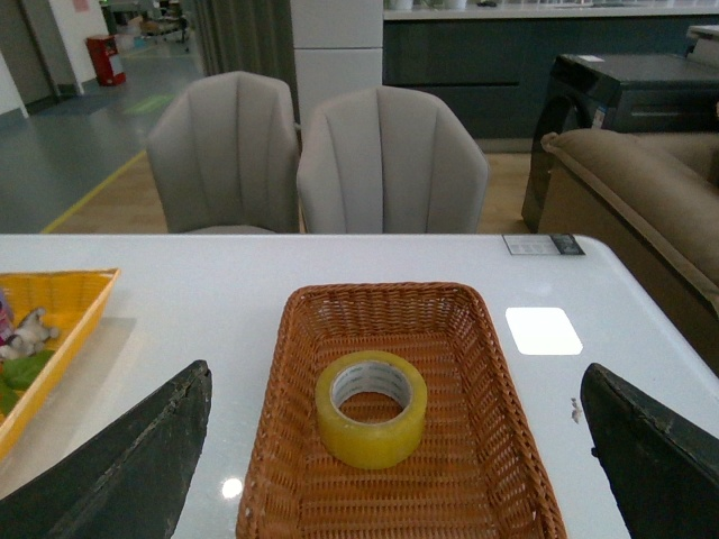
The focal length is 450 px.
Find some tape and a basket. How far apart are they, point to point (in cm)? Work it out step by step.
Tape: at (367, 446), depth ≈ 40.7 cm
Basket: at (473, 482), depth ≈ 42.0 cm
Offset across the image ≈ 10.7 cm
Depth offset = 42.0 − 40.7 = 1.3 cm
Distance = √(offset across the image² + depth offset²) = √(10.7² + 1.3²) = 10.8 cm
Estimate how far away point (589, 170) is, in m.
1.382
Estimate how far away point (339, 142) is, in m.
1.103
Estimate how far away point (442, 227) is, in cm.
114.6
